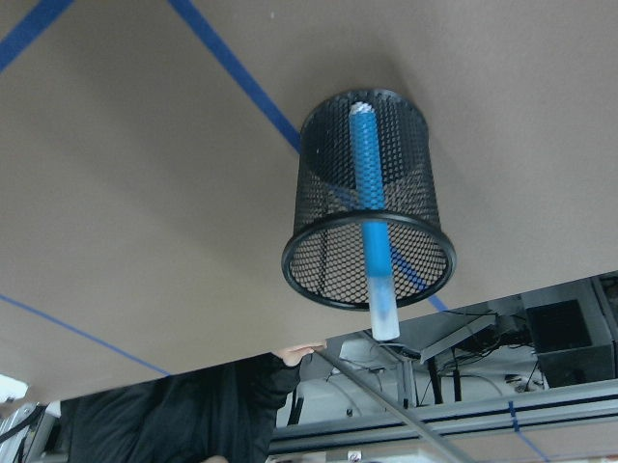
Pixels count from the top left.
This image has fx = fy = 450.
the surface at (48, 214) camera depth: 36.8 cm.
the surface at (486, 136) camera depth: 27.7 cm.
the surface at (301, 209) camera depth: 24.0 cm.
the surface at (524, 263) camera depth: 38.4 cm.
the surface at (123, 90) camera depth: 26.8 cm.
